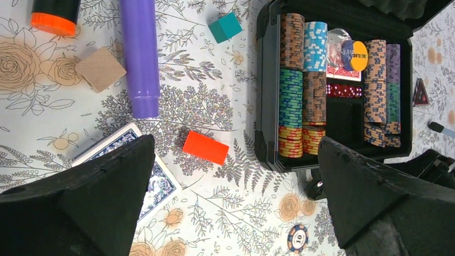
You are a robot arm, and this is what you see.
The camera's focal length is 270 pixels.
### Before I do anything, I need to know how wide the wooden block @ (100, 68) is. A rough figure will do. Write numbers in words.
Three centimetres.

